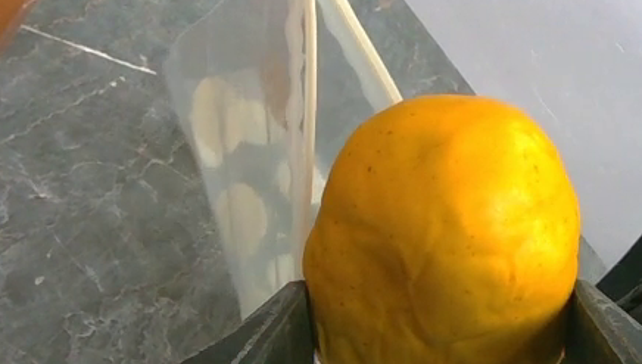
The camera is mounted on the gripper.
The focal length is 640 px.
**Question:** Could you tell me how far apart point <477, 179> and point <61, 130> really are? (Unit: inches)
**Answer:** 9.4 inches or so.

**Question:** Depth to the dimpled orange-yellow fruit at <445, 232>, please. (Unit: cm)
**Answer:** The dimpled orange-yellow fruit at <445, 232> sits about 10.9 centimeters away.

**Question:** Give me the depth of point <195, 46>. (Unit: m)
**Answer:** That's 0.388 meters.

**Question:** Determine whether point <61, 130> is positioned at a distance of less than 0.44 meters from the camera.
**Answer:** yes

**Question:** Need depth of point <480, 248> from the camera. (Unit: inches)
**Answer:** Roughly 4.3 inches.

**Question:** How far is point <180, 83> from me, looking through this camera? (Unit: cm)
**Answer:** 36.5 centimeters, roughly.

